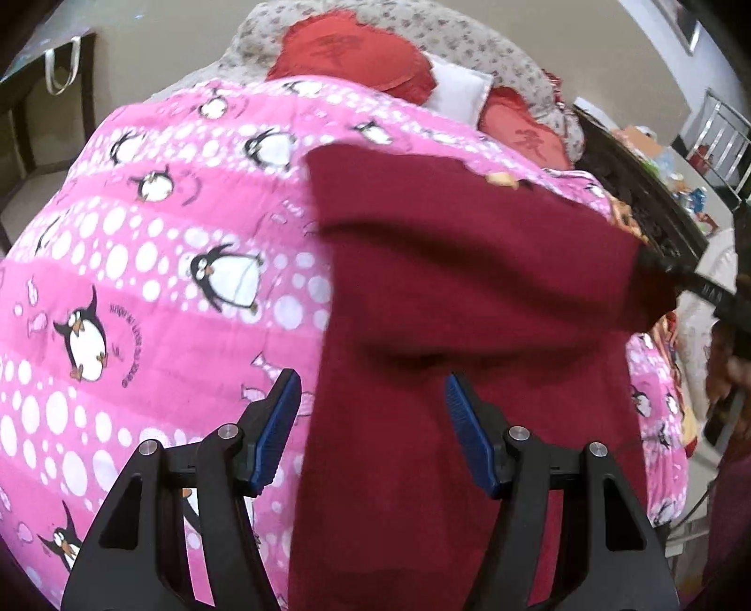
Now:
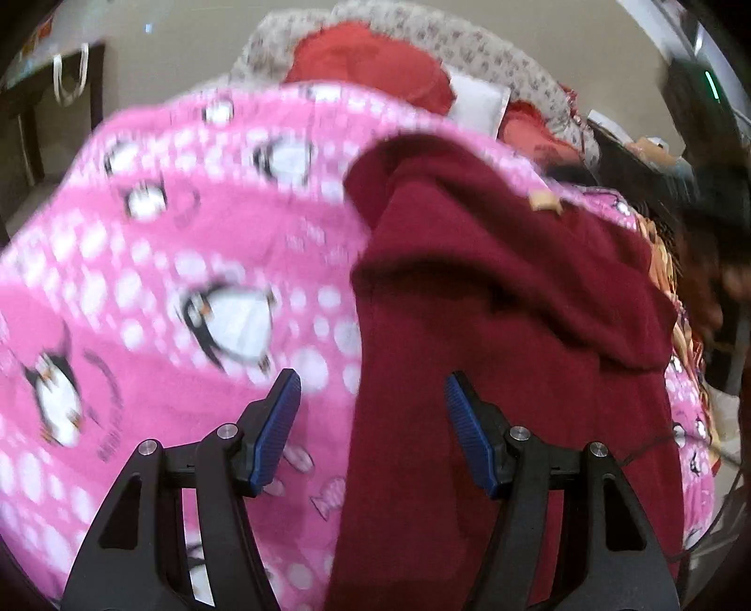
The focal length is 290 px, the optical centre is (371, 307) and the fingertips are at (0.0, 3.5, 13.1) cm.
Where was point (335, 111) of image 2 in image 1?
[315, 105]
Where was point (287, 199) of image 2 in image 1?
[273, 184]
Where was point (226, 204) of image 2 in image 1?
[223, 189]
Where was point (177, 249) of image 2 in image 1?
[185, 225]
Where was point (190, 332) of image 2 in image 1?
[197, 286]
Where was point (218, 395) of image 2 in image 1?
[217, 332]
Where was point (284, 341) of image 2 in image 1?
[269, 292]
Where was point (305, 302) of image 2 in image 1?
[286, 264]
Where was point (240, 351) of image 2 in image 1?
[236, 300]
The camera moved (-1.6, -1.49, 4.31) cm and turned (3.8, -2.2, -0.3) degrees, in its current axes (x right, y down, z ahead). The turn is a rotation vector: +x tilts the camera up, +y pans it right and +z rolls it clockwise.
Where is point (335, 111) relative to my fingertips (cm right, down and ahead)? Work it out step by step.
Same point in image 1: (315, 105)
Lens distortion: too large to triangulate
Depth by eye ≈ 23.5 cm
Right of the camera ≈ -3.6 cm
Down from the camera ≈ -19.2 cm
From the fingertips = (right, down, depth) - fingertips = (-3.6, -19.2, 23.5) - (0.0, 3.5, 13.1) = (-3.6, -22.7, 10.4) cm
Would closing now pinch that exact spot? no
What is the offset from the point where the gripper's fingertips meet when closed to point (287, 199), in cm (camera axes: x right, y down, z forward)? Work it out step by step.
Same point in image 1: (273, 184)
Lens distortion: too large to triangulate
Depth by eye ≈ 18.9 cm
Right of the camera ≈ -5.9 cm
Down from the camera ≈ -7.7 cm
From the fingertips = (right, down, depth) - fingertips = (-5.9, -7.7, 18.9) - (0.0, 3.5, 13.1) = (-5.9, -11.2, 5.8) cm
Would closing now pinch that exact spot? no
